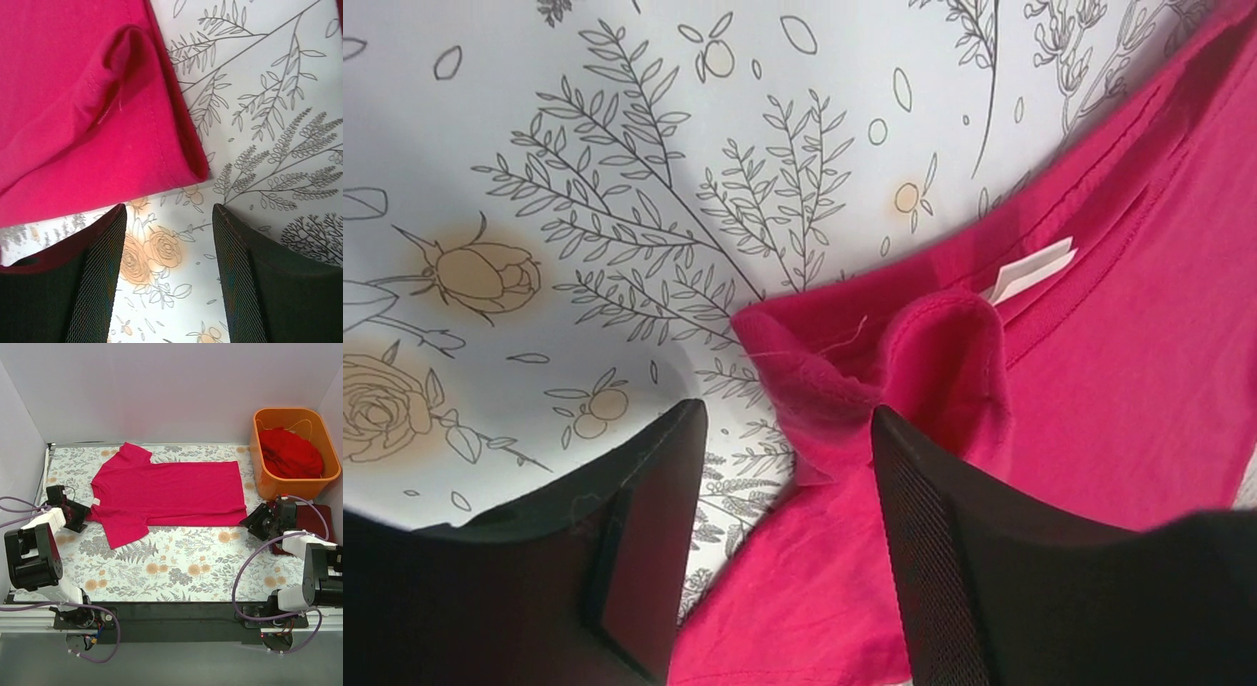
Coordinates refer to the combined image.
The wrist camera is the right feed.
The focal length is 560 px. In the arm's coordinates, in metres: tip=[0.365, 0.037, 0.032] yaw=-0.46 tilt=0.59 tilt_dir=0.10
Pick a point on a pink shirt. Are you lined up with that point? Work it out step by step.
Pink shirt: at (914, 357)
Spot straight below the gripper: (783, 416)
Gap right in the image ≈ 0.040 m
Gap up in the image ≈ 0.007 m
Image right, in the arm's axes = (cos(yaw), sin(yaw)) = (cos(-0.46), sin(-0.46)) = (0.896, -0.444)
Image up, in the arm's axes = (-sin(yaw), cos(yaw)) = (0.444, 0.896)
Move = gap right × image right + gap up × image up = 0.040 × (0.896, -0.444) + 0.007 × (0.444, 0.896) = (0.039, -0.011) m
New position = tip + move = (0.365, 0.037) + (0.039, -0.011) = (0.404, 0.026) m
Length of the move = √(0.039² + (-0.011)²) = 0.041 m
Lined up (within 0.02 m)? 0.041 ≥ 0.02, so no
